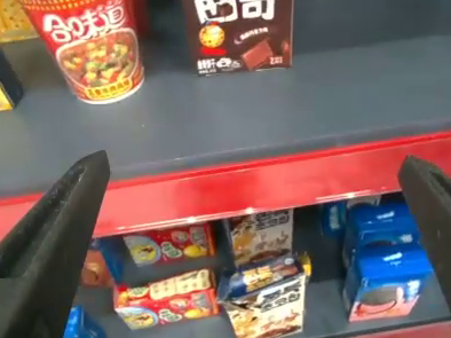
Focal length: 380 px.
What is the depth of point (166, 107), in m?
0.321
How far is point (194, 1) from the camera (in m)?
0.297
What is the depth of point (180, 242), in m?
0.622
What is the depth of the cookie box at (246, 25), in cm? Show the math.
Real size ~ 8.8 cm
Opposite edges: (188, 25), (292, 25)
Size in the image = 292 - 188 = 104 px
Distance from the camera = focal length * real size / size in the image = 380 * 8.8 / 104 = 32.2 cm
